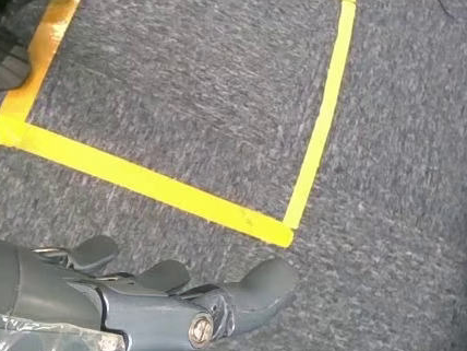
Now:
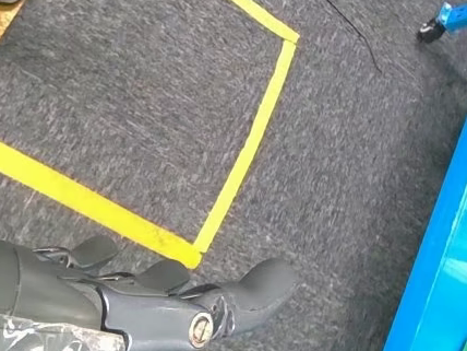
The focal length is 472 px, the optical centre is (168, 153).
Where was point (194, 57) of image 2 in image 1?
[253, 31]
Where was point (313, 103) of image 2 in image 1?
[385, 60]
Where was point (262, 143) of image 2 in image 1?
[337, 109]
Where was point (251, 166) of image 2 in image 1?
[330, 134]
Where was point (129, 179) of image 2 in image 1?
[206, 163]
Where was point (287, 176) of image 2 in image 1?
[370, 140]
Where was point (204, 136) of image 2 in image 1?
[276, 109]
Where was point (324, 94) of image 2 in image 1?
[395, 50]
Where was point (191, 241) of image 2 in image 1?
[280, 218]
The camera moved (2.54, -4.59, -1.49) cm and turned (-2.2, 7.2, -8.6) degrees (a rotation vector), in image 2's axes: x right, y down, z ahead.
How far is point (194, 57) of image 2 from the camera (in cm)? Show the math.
Same point in image 1: (253, 31)
Lens distortion: small
With the camera's turn undone = (253, 31) rotated by (2.2, -7.2, 8.6) degrees = (212, 23)
Parallax in y = 23 - 57 = -34 px
Pixels from centre = 23 - 153 = -130 px
Depth = (focal length * move down - pixels from centre * move ahead) / parallax = (472 * (-4.59) - (-130) * (-1.49)) / (-34) = (-2166.48 - 193.7) / (-34) = -2360.18 / (-34) = 69.4 cm
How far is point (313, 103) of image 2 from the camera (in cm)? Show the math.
Same point in image 1: (385, 60)
Lens distortion: small
With the camera's turn undone = (385, 60) rotated by (2.2, -7.2, 8.6) degrees = (330, 74)
Parallax in y = 74 - 103 = -29 px
Pixels from centre = 74 - 153 = -79 px
Depth = (focal length * move down - pixels from centre * move ahead) / parallax = (472 * (-4.59) - (-79) * (-1.49)) / (-29) = (-2166.48 - 117.71) / (-29) = -2284.19 / (-29) = 78.8 cm
